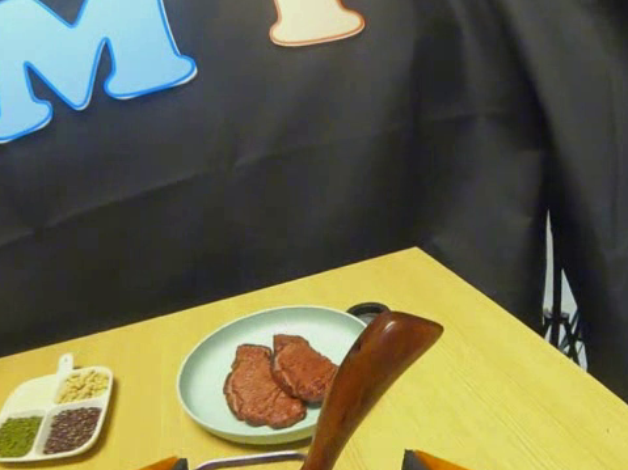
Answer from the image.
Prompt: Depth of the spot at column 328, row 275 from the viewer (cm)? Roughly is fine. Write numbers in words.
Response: Sixty-one centimetres

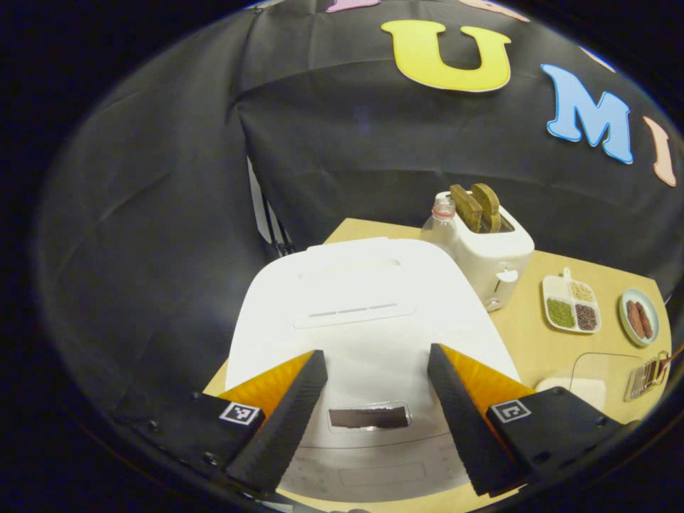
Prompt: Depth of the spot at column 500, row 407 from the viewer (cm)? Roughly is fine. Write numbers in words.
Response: Six centimetres

